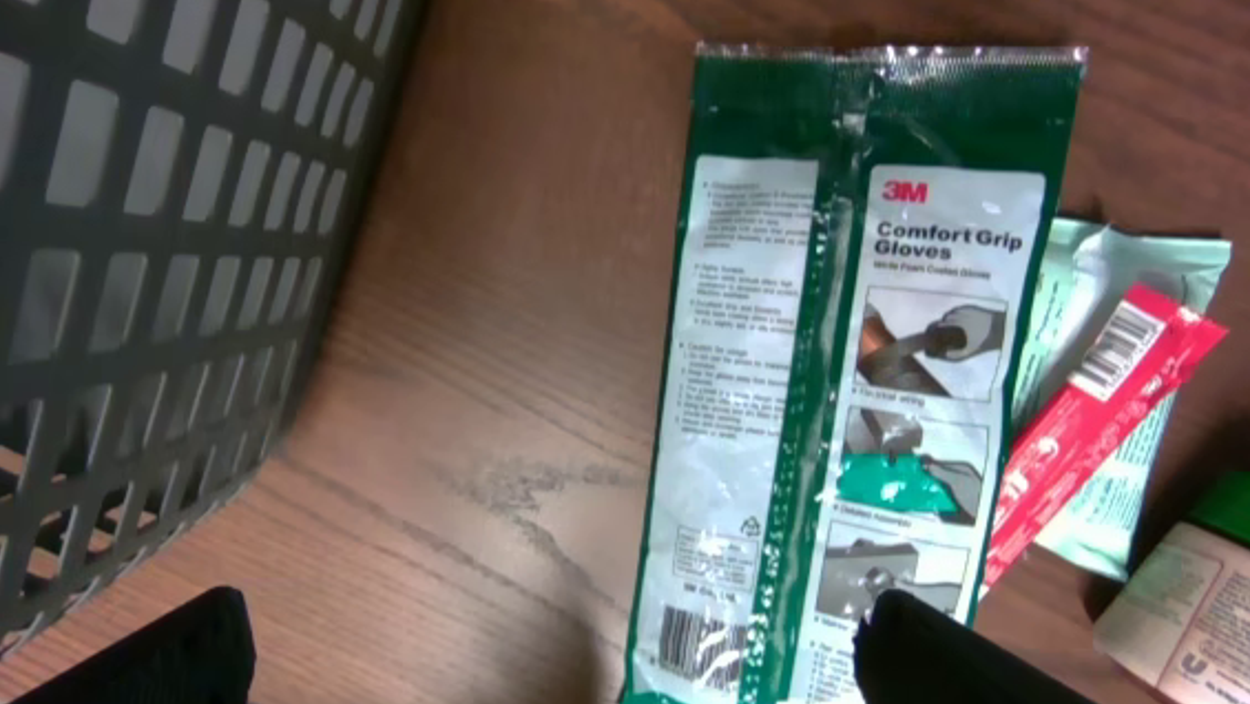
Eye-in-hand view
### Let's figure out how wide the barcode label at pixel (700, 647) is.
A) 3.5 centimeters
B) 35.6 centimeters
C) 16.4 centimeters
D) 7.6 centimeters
A

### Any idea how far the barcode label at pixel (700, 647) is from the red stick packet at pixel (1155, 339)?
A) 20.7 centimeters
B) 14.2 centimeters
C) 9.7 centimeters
A

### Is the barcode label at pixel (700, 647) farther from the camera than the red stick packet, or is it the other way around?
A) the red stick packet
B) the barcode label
B

